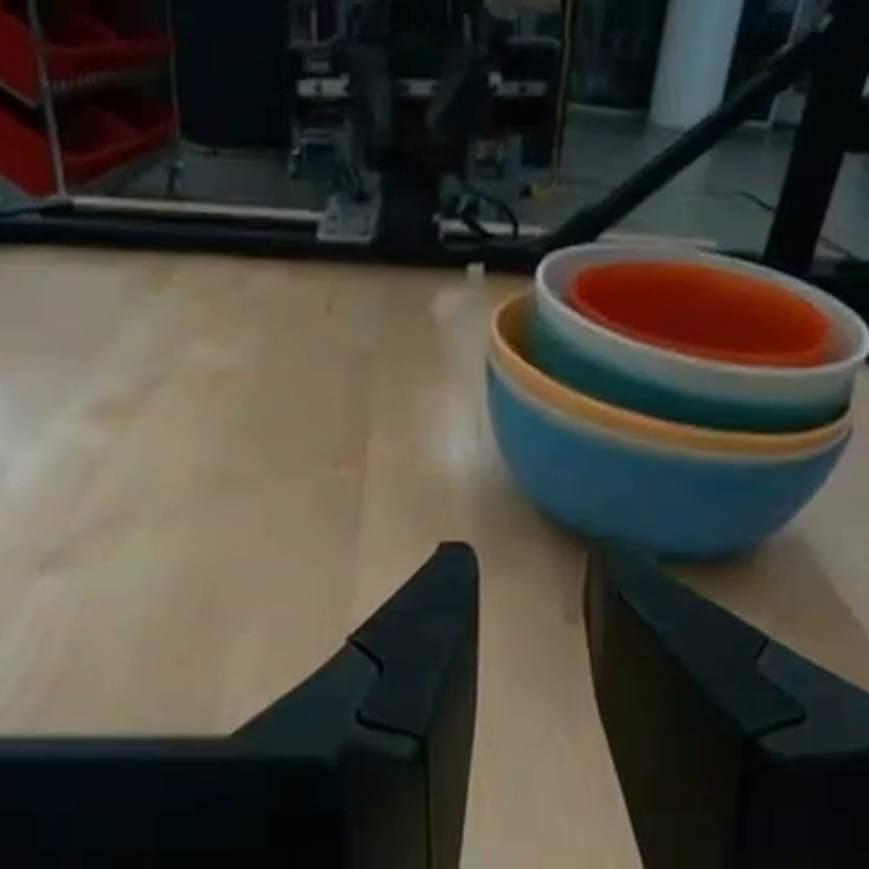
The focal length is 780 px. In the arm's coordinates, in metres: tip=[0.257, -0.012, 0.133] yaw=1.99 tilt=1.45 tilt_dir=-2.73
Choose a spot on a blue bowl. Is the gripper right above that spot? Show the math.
Blue bowl: pixel (657, 496)
Spot straight below the gripper: below the image
Offset right in the image ≈ 0.075 m
Offset up in the image ≈ 0.189 m
Image right, in the arm's axes = (cos(yaw), sin(yaw)) = (cos(1.99), sin(1.99)) = (-0.407, 0.913)
Image up, in the arm's axes = (-sin(yaw), cos(yaw)) = (-0.913, -0.407)
Move = offset right × image right + offset up × image up = 0.075 × (-0.407, 0.913) + 0.189 × (-0.913, -0.407) = (-0.203, -0.008) m
Goal = tip + move = (0.257, -0.012) + (-0.203, -0.008) = (0.054, -0.020) m
Length of the move = √((-0.203)² + (-0.008)²) = 0.203 m
Lined up (within 0.02 m)? 0.203 ≥ 0.02, so no
